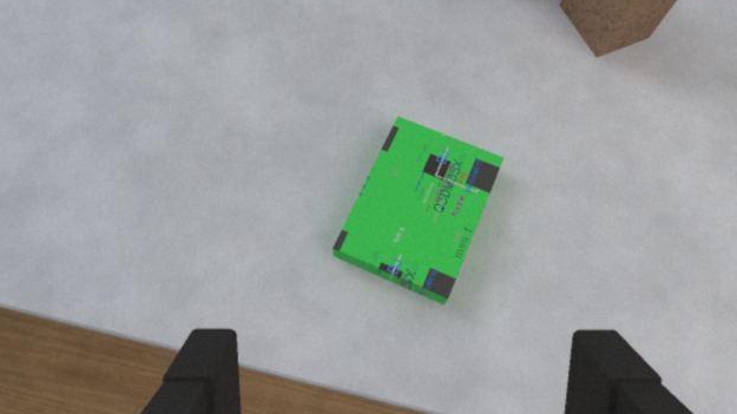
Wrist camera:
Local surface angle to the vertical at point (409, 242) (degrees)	90
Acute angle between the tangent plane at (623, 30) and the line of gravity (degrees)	0
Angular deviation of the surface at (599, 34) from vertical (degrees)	0
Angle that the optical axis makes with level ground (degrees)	68
